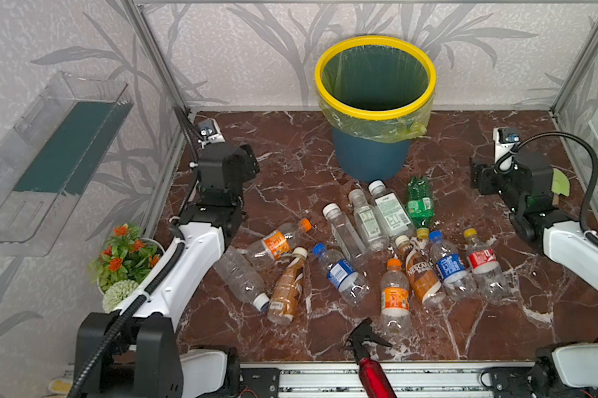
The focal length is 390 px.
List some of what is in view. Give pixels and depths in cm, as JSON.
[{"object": "red spray bottle", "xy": [376, 385], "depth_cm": 72.9}]
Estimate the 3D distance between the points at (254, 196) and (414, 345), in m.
0.535
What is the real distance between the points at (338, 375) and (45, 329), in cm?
55.6
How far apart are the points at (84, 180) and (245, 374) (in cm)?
46.7
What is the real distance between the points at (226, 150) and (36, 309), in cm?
46.5
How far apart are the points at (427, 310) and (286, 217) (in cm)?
40.2
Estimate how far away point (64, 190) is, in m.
0.610
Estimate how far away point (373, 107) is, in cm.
83.0
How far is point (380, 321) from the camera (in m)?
0.828
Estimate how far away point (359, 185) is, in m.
1.059
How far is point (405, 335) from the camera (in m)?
0.800
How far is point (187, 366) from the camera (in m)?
0.523
